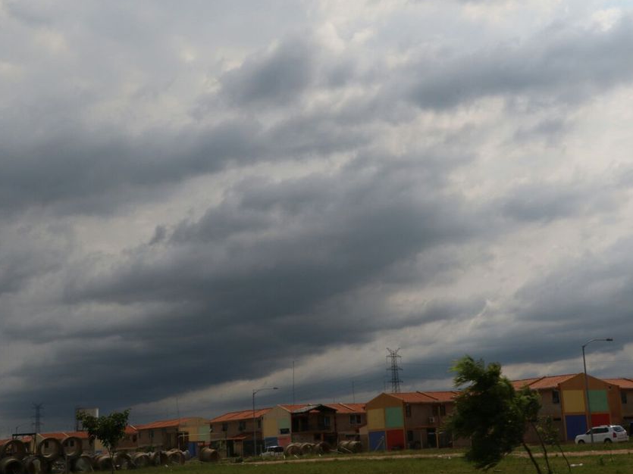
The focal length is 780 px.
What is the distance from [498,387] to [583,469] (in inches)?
829

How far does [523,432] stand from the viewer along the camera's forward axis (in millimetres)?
28943

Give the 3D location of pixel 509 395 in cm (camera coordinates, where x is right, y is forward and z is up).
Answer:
(719, 2899, -592)

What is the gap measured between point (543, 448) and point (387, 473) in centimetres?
2027

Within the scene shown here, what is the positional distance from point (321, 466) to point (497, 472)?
69.4ft

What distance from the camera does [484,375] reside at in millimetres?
28852

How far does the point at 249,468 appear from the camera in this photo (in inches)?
2793

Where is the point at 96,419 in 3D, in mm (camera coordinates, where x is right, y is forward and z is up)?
(-11934, 42873, -9952)

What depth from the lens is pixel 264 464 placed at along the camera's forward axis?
7813 centimetres

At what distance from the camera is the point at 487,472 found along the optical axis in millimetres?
47095

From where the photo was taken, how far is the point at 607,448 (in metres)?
67.2

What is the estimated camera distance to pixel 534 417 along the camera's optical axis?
3061 centimetres

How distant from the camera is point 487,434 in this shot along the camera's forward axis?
29.0 m

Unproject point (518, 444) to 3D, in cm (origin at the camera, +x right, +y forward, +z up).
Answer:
(755, 2906, -777)

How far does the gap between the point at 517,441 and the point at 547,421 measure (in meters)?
8.03

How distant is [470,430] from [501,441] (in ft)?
3.97

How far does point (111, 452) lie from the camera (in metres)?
45.9

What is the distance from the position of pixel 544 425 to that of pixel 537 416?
3693mm
